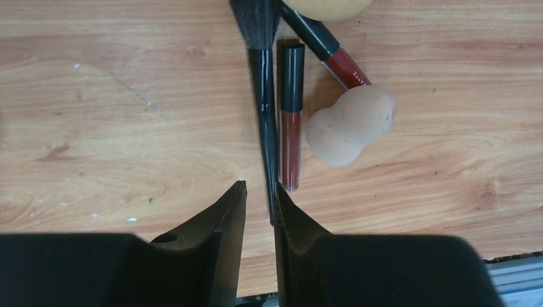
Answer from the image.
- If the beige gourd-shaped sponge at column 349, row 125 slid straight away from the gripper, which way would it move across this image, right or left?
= right
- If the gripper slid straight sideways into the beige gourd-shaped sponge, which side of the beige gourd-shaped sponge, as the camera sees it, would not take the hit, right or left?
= right
